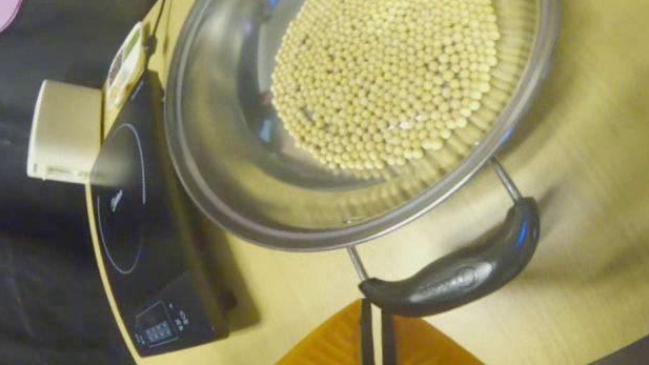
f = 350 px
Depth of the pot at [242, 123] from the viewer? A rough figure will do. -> The z-distance from the camera to the pot at [242, 123] is 24 cm.
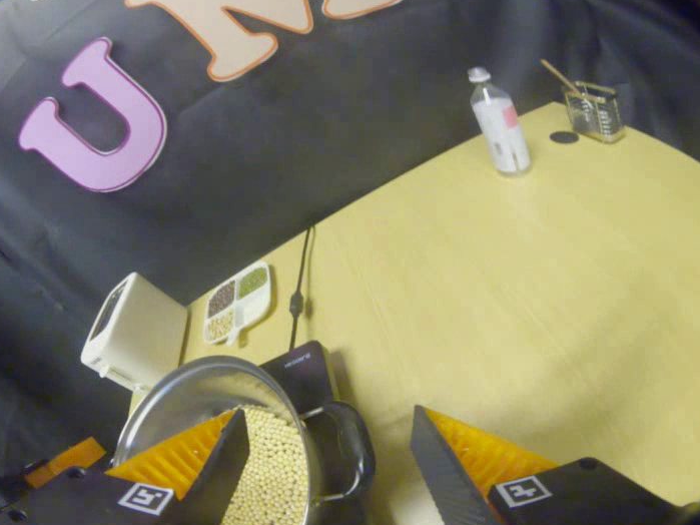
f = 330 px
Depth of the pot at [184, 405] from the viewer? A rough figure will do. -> The z-distance from the camera to the pot at [184, 405] is 29 cm.
